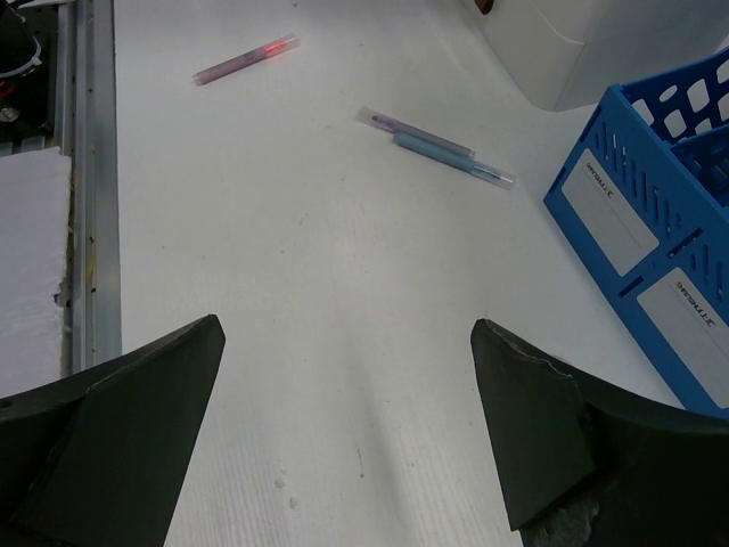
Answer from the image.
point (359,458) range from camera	0.30 metres
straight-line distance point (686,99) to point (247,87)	0.39 metres
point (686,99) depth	0.33 metres
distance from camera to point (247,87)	0.46 metres
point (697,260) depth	0.26 metres
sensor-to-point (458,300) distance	0.35 metres
